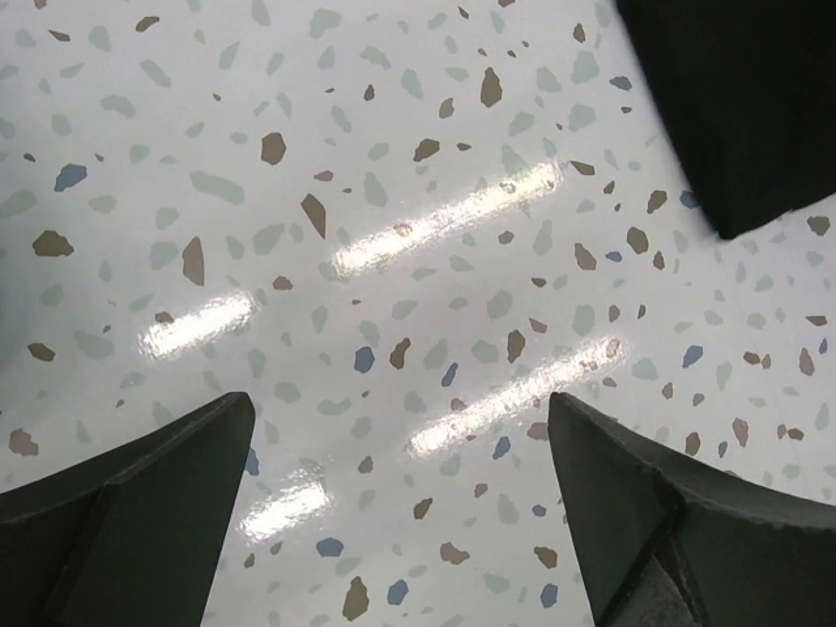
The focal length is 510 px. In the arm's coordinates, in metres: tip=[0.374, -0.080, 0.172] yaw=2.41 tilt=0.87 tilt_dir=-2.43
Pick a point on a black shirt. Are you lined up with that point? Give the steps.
Black shirt: at (745, 105)
Going straight down, the gripper lands at: (370, 363)
Gap right in the picture ≈ 0.258 m
Gap up in the picture ≈ 0.175 m
Picture right, in the arm's axes = (cos(yaw), sin(yaw)) = (cos(2.41), sin(2.41)) = (-0.744, 0.668)
Picture up, in the arm's axes = (-sin(yaw), cos(yaw)) = (-0.668, -0.744)
Move = gap right · picture right + gap up · picture up = 0.258 · (-0.744, 0.668) + 0.175 · (-0.668, -0.744) = (-0.309, 0.042) m
Goal = tip + move = (0.374, -0.080) + (-0.309, 0.042) = (0.065, -0.038) m
Length of the move = √((-0.309)² + 0.042²) = 0.312 m
Lined up (within 0.02 m)? 0.312 ≥ 0.02, so no
